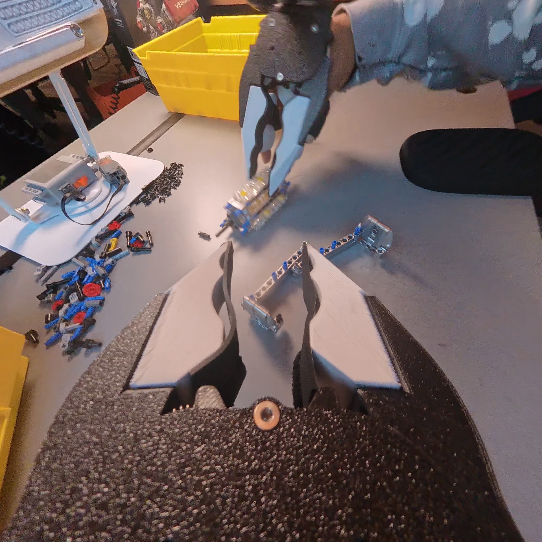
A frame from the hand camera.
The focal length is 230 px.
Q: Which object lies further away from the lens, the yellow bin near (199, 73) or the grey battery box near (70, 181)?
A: the yellow bin
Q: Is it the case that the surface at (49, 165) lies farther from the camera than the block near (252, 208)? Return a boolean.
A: true
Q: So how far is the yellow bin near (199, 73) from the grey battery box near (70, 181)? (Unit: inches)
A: 10.9 inches
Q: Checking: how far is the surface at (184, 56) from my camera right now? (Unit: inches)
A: 14.8 inches
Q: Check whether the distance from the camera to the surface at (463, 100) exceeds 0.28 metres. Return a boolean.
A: true
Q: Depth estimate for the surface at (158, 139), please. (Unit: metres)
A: 0.433 metres
